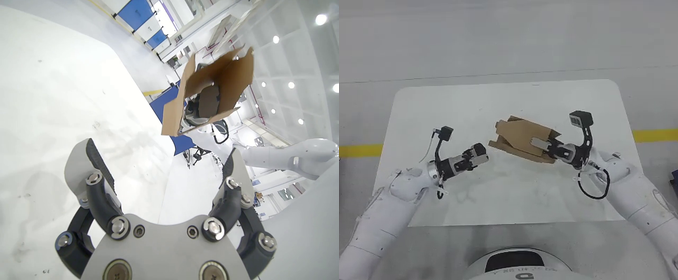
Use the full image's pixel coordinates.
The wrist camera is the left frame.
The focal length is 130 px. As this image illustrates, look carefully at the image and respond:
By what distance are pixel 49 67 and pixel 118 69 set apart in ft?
1.036

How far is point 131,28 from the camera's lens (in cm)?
390.9

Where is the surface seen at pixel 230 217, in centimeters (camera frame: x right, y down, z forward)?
(3.5, 4.0, 6.6)

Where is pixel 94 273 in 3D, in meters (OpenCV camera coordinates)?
(-0.028, 0.052, 0.046)

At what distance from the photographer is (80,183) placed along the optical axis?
0.077 metres

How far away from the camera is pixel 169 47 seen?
551.7cm

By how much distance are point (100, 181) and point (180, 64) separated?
25.106 feet

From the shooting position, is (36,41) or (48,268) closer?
(48,268)

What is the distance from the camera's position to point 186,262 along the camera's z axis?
49mm

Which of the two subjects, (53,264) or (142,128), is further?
(142,128)

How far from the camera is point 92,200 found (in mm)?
68

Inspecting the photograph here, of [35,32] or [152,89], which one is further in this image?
[152,89]

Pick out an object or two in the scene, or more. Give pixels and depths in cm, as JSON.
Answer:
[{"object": "carton", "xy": [227, 87], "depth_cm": 17.6}]

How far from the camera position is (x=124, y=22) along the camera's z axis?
142.97 inches

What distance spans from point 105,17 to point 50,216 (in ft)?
13.859

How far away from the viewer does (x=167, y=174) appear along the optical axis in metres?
0.492

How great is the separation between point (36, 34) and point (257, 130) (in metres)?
7.838

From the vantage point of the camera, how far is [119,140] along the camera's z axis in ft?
1.132
